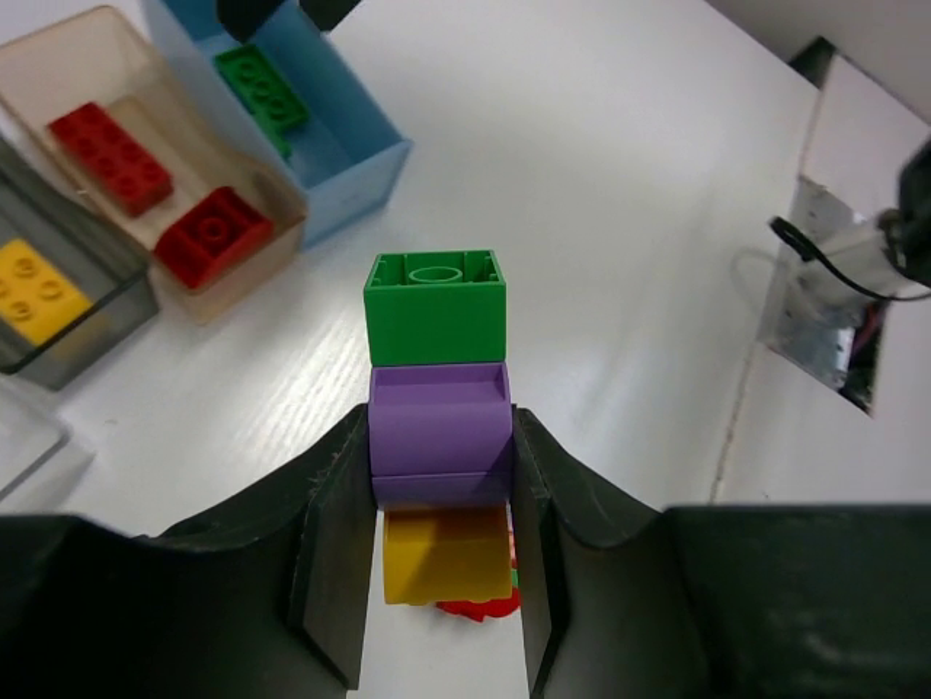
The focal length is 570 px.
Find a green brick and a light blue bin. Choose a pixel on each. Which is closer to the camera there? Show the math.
Green brick: at (262, 88), depth ≈ 38.7 cm
Light blue bin: at (357, 182), depth ≈ 33.7 cm
Compare the depths: 33.7 < 38.7
Closer: light blue bin
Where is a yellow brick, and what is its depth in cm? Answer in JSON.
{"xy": [29, 283], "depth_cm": 28.1}
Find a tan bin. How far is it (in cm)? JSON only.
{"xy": [233, 283], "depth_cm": 31.6}
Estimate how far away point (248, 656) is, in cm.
6.2
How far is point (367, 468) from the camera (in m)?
0.123
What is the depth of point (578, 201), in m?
0.463
